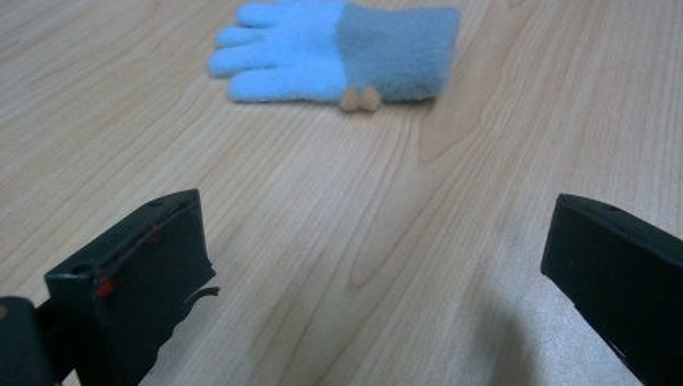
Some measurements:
checking depth order, point (163, 227) or point (355, 293) nearer the camera? Use a full sentence.

Of point (163, 227) and point (355, 293), the lower depth value goes to point (163, 227).

checking depth order, point (351, 68) or point (646, 203) nearer the camera? Use a full sentence.

Of point (351, 68) and point (646, 203), the lower depth value goes to point (646, 203).

checking depth order, point (224, 111) or point (137, 205) nearer the camera? Use a full sentence.

Of point (224, 111) and point (137, 205), the lower depth value goes to point (137, 205).

From the camera, how far is point (406, 253)? Use a full sentence.

The estimated depth of point (406, 253) from the camera is 12.0 centimetres.

How far would I have to move to get from point (224, 111) to point (137, 205) in a straight line? Tell me briefly.

Straight-line distance, point (224, 111) to point (137, 205): 5.9 centimetres.

